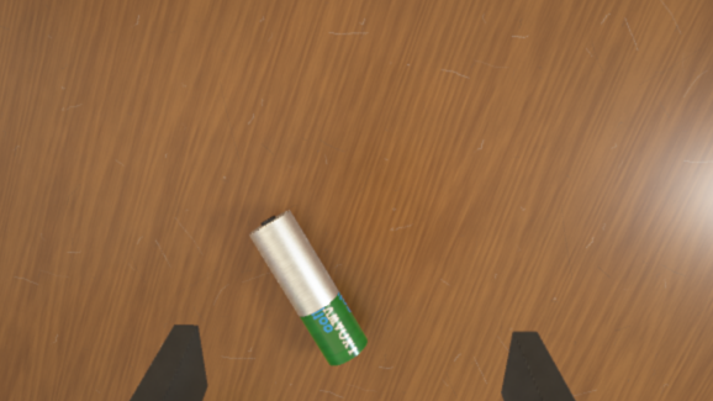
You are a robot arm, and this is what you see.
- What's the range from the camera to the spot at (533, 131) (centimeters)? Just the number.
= 21.4
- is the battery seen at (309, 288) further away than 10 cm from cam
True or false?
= true
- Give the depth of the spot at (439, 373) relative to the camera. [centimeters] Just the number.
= 23.4
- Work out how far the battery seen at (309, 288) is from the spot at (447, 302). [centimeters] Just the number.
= 6.6
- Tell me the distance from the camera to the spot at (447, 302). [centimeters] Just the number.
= 22.8
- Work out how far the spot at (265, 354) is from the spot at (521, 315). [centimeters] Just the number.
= 12.3
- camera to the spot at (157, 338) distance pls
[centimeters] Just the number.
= 24.0
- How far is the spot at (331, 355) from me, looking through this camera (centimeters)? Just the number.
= 21.4
